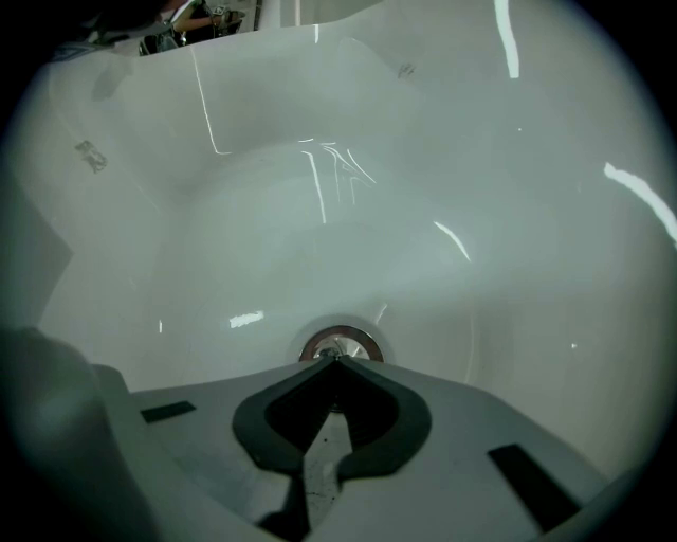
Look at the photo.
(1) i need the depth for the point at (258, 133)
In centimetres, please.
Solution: 31.9 cm
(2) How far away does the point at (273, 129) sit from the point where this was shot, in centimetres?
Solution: 31.9 cm
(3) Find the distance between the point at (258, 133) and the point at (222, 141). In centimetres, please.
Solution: 11.6 cm
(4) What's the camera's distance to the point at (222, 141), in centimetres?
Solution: 31.7 cm
